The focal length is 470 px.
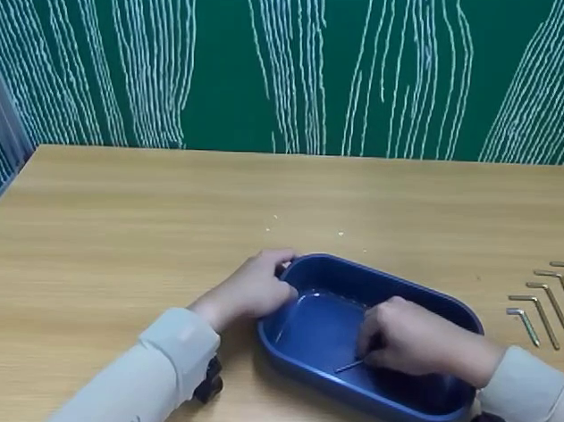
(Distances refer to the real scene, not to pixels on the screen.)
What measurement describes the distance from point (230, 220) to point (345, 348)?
0.284 m

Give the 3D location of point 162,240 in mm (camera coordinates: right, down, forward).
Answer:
(-182, 45, 718)

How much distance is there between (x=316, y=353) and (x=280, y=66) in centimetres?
46.4

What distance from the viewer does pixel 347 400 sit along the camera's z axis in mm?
536

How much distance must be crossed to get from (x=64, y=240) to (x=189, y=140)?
29.8 cm

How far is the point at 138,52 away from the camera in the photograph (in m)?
0.780

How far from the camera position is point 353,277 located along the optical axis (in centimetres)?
59.5

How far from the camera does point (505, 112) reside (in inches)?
32.44

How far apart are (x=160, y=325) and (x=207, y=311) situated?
50 mm

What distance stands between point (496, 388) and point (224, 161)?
1.935 ft

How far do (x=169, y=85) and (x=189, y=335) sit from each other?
507 millimetres

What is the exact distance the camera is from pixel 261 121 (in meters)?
0.859

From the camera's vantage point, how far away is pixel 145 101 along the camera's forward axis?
2.765 feet

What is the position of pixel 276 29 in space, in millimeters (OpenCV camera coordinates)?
(-9, -284, 740)

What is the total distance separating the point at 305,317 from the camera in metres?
0.602

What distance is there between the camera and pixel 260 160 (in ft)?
2.866

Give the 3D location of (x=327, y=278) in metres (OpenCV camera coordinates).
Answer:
(0.058, 0.087, 0.603)

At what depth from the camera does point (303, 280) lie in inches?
23.83
